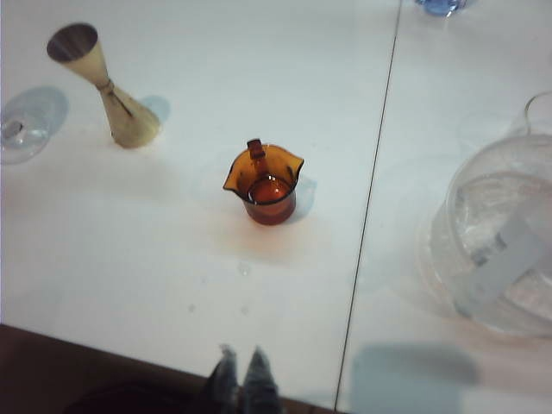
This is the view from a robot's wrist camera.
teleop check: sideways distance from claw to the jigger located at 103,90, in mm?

left by 163 millimetres

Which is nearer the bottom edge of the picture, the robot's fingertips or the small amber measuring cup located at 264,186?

the robot's fingertips

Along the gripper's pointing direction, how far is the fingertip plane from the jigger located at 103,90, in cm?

30.4 centimetres

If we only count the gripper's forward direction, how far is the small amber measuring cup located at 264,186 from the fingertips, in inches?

10.8 inches

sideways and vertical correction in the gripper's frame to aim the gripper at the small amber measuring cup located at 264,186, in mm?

left by 13 millimetres; down by 103 millimetres

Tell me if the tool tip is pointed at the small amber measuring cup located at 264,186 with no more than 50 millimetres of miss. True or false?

false

